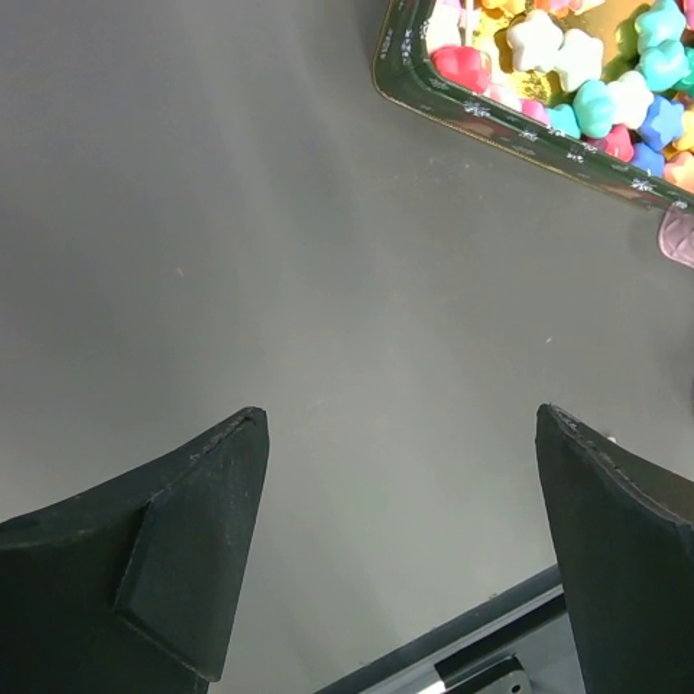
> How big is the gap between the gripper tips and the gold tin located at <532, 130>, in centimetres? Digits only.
12.5
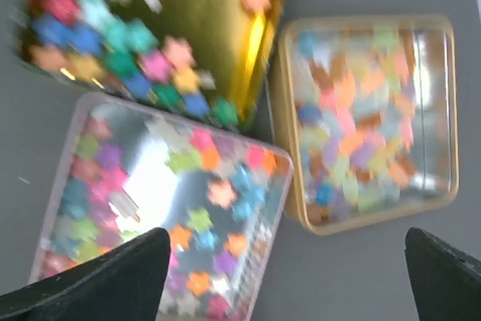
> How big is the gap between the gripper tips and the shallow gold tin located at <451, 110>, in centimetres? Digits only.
36.9
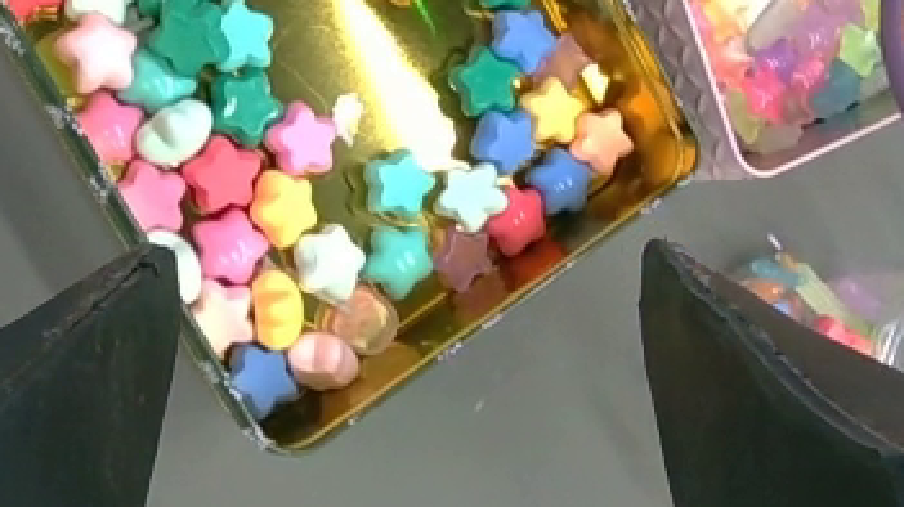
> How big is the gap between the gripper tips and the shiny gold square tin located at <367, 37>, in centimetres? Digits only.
19.8
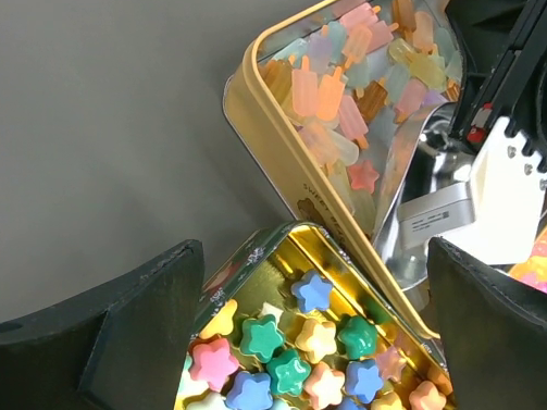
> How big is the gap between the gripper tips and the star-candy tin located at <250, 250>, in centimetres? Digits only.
6.7
